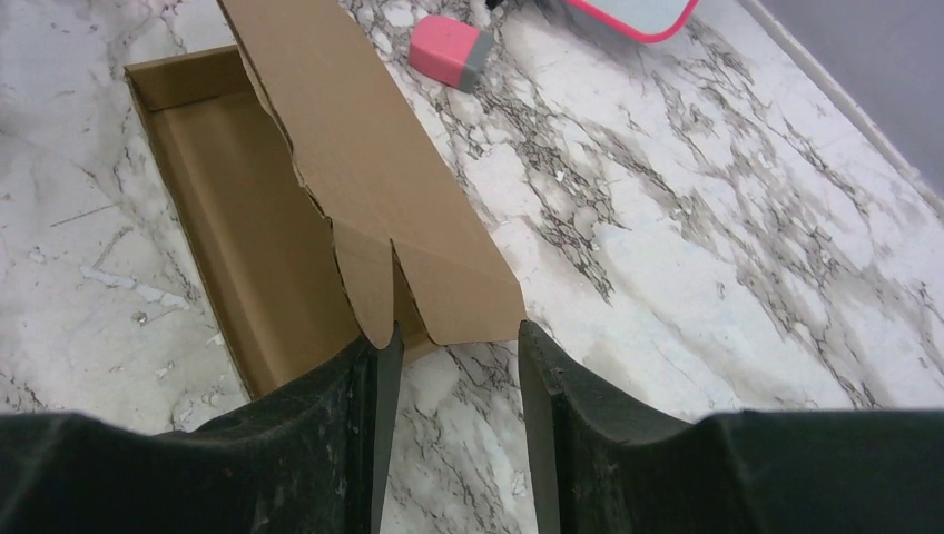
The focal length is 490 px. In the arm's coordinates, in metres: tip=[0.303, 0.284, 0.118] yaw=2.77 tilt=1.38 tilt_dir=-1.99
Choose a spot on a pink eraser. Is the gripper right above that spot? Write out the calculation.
Pink eraser: at (450, 47)
Going straight down, the gripper lands at: (415, 405)
Error right in the image ~ 0.007 m
Error up in the image ~ 0.230 m
Image right, in the arm's axes = (cos(yaw), sin(yaw)) = (cos(2.77), sin(2.77)) = (-0.932, 0.363)
Image up, in the arm's axes = (-sin(yaw), cos(yaw)) = (-0.363, -0.932)
Move = error right * image right + error up * image up = 0.007 * (-0.932, 0.363) + 0.230 * (-0.363, -0.932) = (-0.090, -0.212) m
Goal = tip + move = (0.303, 0.284) + (-0.090, -0.212) = (0.213, 0.072) m
Length of the move = sqrt((-0.090)**2 + (-0.212)**2) = 0.230 m
Lined up (within 0.02 m)? 0.230 >= 0.02, so no
